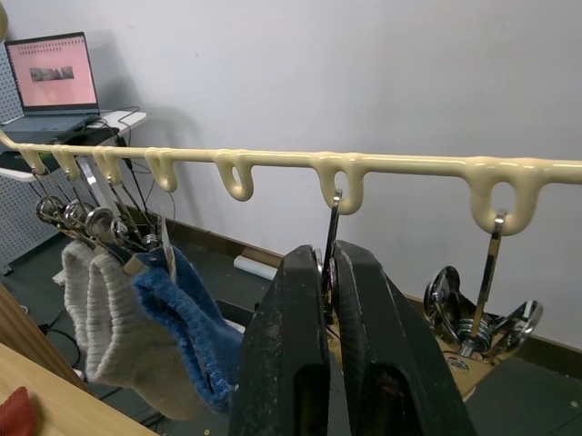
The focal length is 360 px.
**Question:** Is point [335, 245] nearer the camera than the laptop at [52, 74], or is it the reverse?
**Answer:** Point [335, 245] is nearer.

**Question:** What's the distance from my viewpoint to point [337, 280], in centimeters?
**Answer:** Estimated at 8.9 cm.

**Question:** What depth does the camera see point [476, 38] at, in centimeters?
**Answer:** Estimated at 67.1 cm.

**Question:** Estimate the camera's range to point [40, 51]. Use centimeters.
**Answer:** Its depth is about 110.2 cm.

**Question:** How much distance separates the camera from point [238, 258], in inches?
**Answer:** Estimated at 51.5 in.

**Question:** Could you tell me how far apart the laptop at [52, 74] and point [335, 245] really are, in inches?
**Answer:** roughly 53.6 in

